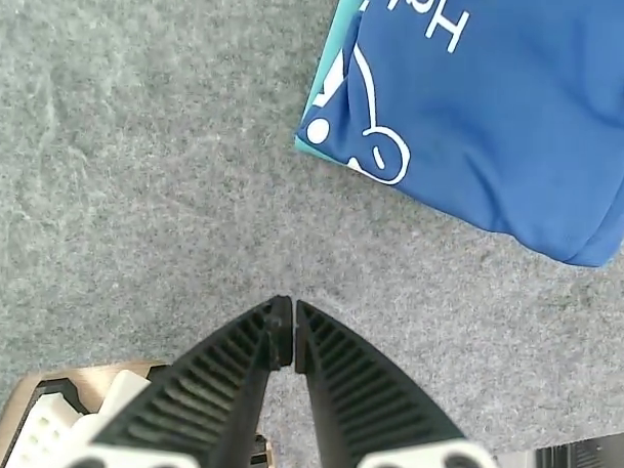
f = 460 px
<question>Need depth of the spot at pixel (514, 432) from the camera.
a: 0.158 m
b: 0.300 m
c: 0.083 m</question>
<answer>b</answer>
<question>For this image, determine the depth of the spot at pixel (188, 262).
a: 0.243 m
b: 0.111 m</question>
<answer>a</answer>
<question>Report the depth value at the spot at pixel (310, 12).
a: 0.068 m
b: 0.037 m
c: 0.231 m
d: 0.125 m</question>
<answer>c</answer>
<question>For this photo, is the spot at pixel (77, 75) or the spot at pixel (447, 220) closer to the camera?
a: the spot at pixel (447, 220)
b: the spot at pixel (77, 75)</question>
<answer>b</answer>
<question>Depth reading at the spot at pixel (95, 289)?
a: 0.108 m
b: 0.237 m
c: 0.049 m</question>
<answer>b</answer>
